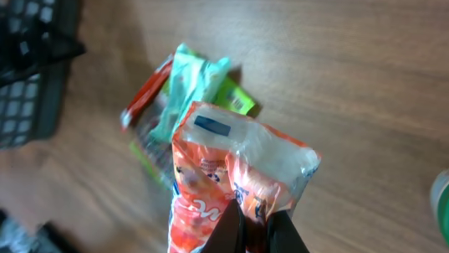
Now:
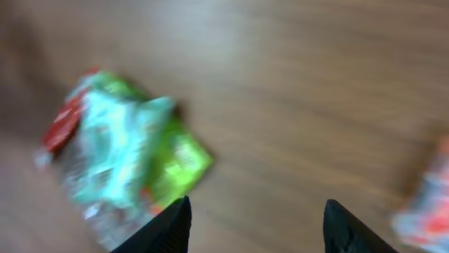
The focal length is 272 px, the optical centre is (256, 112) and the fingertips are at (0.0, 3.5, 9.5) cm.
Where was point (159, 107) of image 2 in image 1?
[220, 63]
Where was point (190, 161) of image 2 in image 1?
[239, 104]
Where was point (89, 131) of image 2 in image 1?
[172, 80]
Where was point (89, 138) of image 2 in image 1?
[171, 85]
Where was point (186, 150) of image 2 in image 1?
[237, 97]
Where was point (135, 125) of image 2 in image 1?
[202, 75]
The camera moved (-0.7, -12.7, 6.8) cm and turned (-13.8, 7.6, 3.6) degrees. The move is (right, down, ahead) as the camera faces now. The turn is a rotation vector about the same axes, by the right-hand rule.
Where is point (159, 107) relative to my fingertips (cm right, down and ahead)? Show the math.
Match in image 1: (220, 63)
Lens distortion: small
Corrected for the turn = (220, 63) rotated by (13.8, -7.6, -3.6) degrees = (172, -8)
Disparity in y = -8 - 107 = -115 px
Pixels from centre = -8 - 112 = -120 px
Depth = (focal length * move down - pixels from centre * move ahead) / disparity = (272 * (-12.7) - (-120) * 6.8) / (-115) = (-3454.4 - (-816)) / (-115) = -2638.4 / (-115) = 22.9 cm
Right of the camera = (x - centre x) * depth / focal length = (159 - 256) * 22.9 / 272 = -8.2 cm
Down from the camera = (y - centre y) * depth / focal length = (107 - 112) * 22.9 / 272 = -0.4 cm
Offset = (right, down, depth) - fingertips = (-8.2, -0.4, 22.9) - (0.0, 3.5, 9.5) = (-8.2, -3.9, 13.4) cm
Between the fingers? no
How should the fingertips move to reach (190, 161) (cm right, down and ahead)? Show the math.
Match in image 1: (239, 104)
Lens distortion: small
Corrected for the turn = (239, 104) rotated by (13.8, -7.6, -3.6) degrees = (198, 38)
Disparity in y = 38 - 161 = -123 px
Pixels from centre = 38 - 112 = -74 px
Depth = (focal length * move down - pixels from centre * move ahead) / disparity = (272 * (-12.7) - (-74) * 6.8) / (-123) = (-3454.4 - (-503.2)) / (-123) = -2951.2 / (-123) = 24.0 cm
Right of the camera = (x - centre x) * depth / focal length = (190 - 256) * 24.0 / 272 = -5.8 cm
Down from the camera = (y - centre y) * depth / focal length = (161 - 112) * 24.0 / 272 = 4.3 cm
Offset = (right, down, depth) - fingertips = (-5.8, 4.3, 24.0) - (0.0, 3.5, 9.5) = (-5.8, 0.8, 14.5) cm
Between the fingers? no
